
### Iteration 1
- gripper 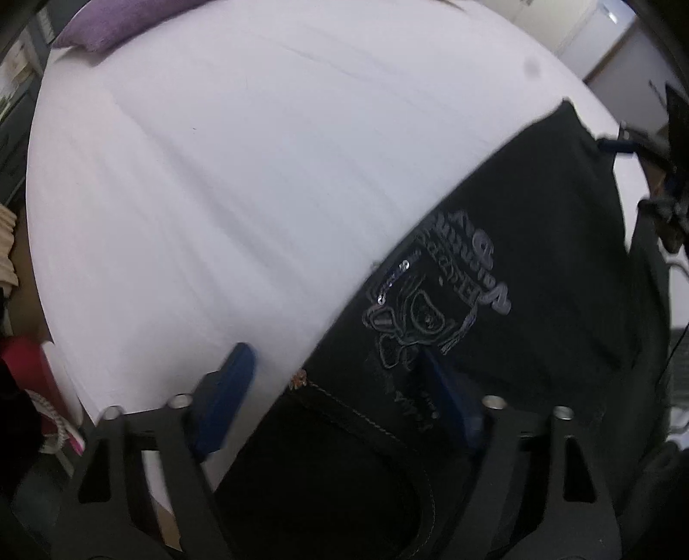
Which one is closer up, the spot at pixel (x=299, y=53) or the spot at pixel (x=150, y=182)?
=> the spot at pixel (x=150, y=182)
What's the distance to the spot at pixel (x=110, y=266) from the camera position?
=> 12.0 cm
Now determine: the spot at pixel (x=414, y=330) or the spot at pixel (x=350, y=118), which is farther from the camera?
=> the spot at pixel (x=350, y=118)
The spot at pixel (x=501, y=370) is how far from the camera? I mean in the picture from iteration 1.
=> 12.1 cm

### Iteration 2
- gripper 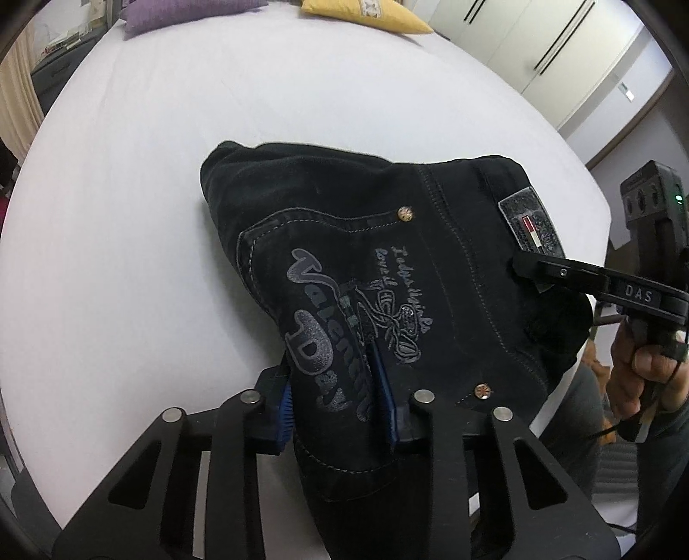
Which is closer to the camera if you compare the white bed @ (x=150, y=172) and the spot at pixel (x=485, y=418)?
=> the spot at pixel (x=485, y=418)
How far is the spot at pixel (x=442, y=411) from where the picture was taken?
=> 7.0 cm
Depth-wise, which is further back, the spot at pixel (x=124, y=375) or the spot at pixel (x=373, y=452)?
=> the spot at pixel (x=124, y=375)
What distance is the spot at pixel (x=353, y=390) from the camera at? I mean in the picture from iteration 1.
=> 11.3 cm
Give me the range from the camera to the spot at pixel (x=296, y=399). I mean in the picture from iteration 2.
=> 9.3 cm
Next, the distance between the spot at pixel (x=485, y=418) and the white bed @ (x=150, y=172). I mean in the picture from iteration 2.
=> 26.2 cm
